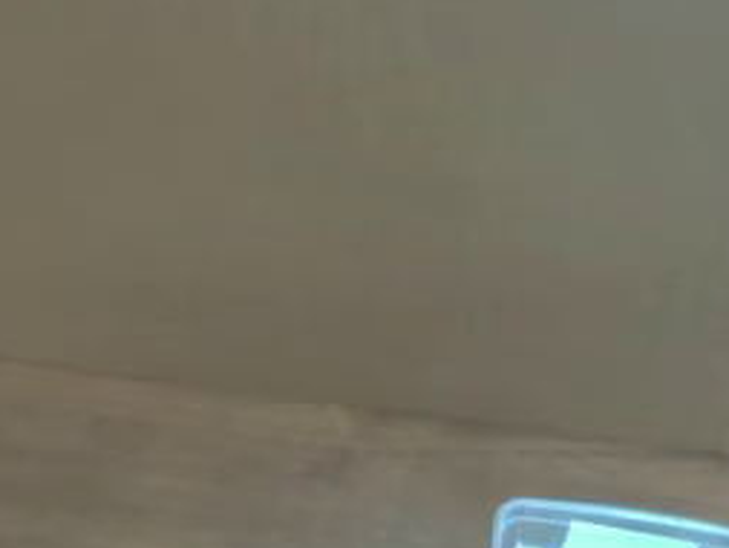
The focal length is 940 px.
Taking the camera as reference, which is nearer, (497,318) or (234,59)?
(234,59)

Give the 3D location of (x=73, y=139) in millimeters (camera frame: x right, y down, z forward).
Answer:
(-203, -93, 645)

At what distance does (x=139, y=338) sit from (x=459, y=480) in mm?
293

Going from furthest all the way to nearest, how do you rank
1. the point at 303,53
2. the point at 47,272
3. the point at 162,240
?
the point at 47,272 > the point at 162,240 > the point at 303,53

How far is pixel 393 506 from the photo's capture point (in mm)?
739

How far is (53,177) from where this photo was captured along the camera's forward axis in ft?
2.21

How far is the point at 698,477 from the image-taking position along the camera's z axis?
767 millimetres

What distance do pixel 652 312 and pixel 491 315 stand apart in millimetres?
111

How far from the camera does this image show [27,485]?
74.1 cm

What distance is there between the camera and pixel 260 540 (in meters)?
0.71

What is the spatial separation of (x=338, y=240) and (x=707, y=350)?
0.28m

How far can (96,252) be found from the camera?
2.373 feet

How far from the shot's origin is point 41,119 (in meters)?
0.64

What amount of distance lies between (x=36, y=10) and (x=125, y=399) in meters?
0.36

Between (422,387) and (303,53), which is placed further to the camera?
(422,387)

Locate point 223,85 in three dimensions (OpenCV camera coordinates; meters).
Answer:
(-0.090, -0.118, 0.596)

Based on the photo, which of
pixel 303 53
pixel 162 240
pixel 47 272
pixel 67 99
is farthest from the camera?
pixel 47 272

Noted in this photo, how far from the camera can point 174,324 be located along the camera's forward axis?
0.77m

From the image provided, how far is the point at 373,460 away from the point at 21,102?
0.39m

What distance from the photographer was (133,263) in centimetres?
72.5

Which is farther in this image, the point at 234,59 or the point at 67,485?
the point at 67,485

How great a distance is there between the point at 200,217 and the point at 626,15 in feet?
1.02

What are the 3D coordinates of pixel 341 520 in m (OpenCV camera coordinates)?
(-0.019, 0.194, 0.726)
